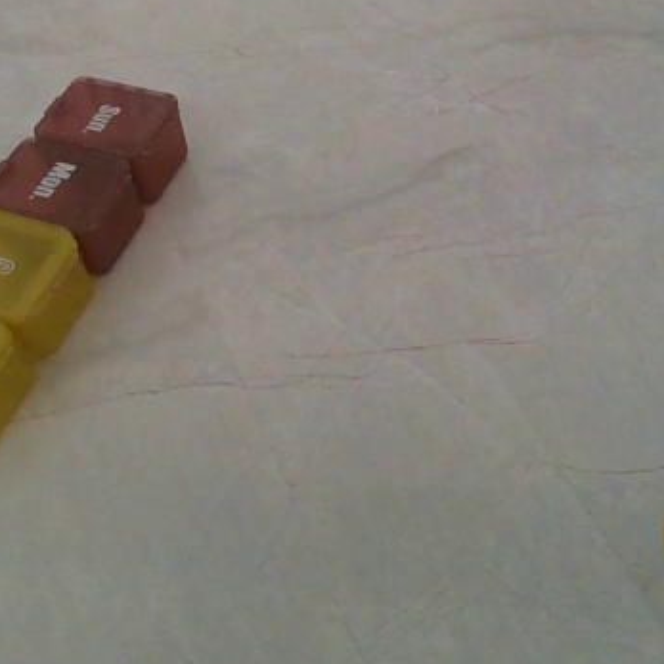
1. Depth reading at the yellow plastic pill box located at <8, 266> (meters)?
0.190 m
2. lateral delta fingertips to the yellow plastic pill box located at <8, 266>
Give it in meters.
left by 0.073 m
